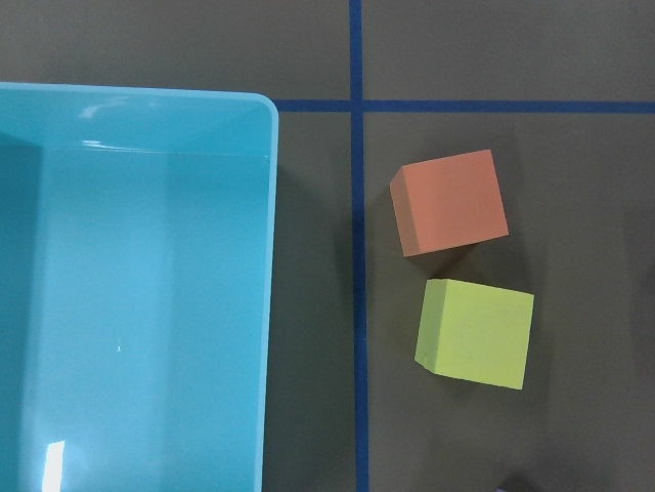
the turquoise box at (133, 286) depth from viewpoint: 0.364m
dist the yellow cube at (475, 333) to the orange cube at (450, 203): 0.089m
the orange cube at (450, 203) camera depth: 0.324m
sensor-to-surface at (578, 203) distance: 0.385m
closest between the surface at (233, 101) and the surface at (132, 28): the surface at (233, 101)
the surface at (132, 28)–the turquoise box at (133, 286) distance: 0.207m
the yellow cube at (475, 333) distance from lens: 0.318m
